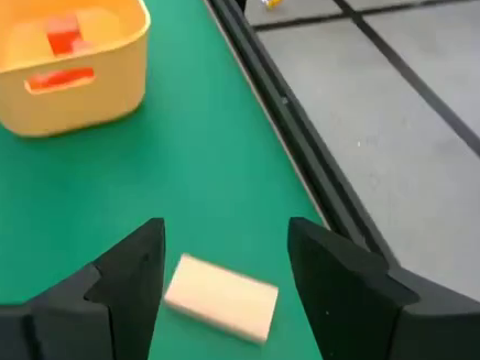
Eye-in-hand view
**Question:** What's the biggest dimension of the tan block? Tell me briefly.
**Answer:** It's about 2.4 in long.

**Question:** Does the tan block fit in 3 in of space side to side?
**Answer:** Yes

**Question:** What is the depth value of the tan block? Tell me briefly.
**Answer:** Around 8.0 in.

